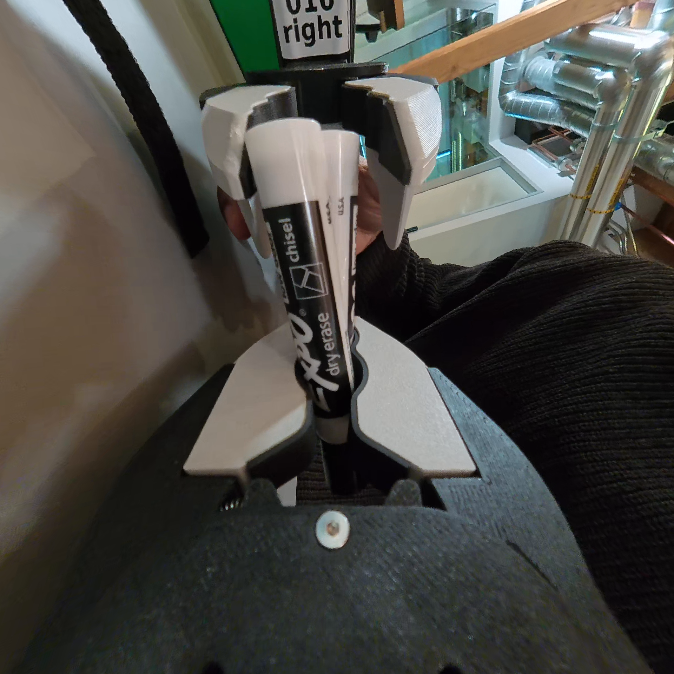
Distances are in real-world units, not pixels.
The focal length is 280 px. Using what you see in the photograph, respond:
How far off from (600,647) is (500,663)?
0.056ft

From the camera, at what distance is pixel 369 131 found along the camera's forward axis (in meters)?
0.100

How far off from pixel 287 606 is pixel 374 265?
0.296m

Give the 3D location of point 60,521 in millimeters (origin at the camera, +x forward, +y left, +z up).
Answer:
(70, 68, -46)

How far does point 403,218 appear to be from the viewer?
116mm

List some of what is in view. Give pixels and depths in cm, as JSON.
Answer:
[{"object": "black strap", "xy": [145, 109], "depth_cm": 10.6}, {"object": "pale wall", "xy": [73, 255], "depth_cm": 8.7}, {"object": "dark knitted sleeve", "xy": [547, 364], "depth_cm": 23.6}]

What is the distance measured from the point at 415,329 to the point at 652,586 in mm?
286

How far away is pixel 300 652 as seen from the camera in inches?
1.49

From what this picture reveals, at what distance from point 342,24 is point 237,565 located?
0.230m

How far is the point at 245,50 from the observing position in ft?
0.841

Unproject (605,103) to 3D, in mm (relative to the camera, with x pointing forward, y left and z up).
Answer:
(1929, -1833, 1593)

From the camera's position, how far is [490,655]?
38 mm

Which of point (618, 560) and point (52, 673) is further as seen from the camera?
point (618, 560)

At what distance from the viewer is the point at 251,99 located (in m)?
0.095

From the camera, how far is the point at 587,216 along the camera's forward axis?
236.6 centimetres

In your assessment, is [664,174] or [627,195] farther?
[627,195]

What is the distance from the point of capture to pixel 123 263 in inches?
4.05

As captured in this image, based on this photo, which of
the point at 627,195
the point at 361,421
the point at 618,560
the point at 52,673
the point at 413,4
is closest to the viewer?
the point at 52,673
